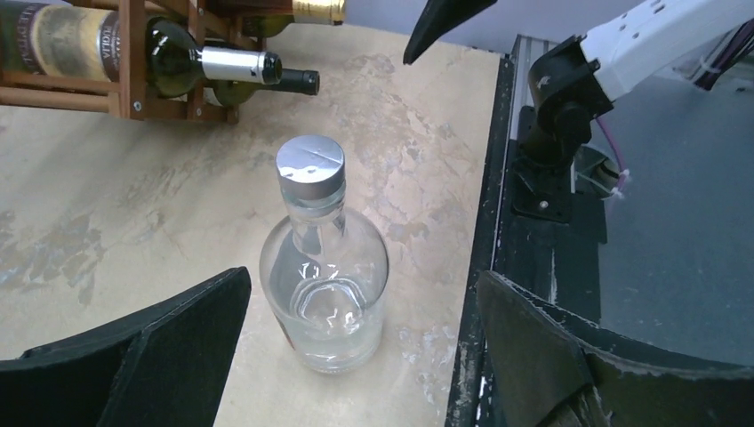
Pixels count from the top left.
[request] Holding the gripper in place, does the wine rack at <124, 100> have to shift left to align with it horizontally?
(A) Yes
(B) No
[reply] B
[request] Would the fingers be to the right of the wine bottle at <226, 93> in this picture?
(A) No
(B) Yes
[reply] B
[request] Seen from the camera, does the wine bottle at <226, 93> have to move closer or farther to get over to the wine rack at <124, 100>?
(A) closer
(B) farther
[reply] A
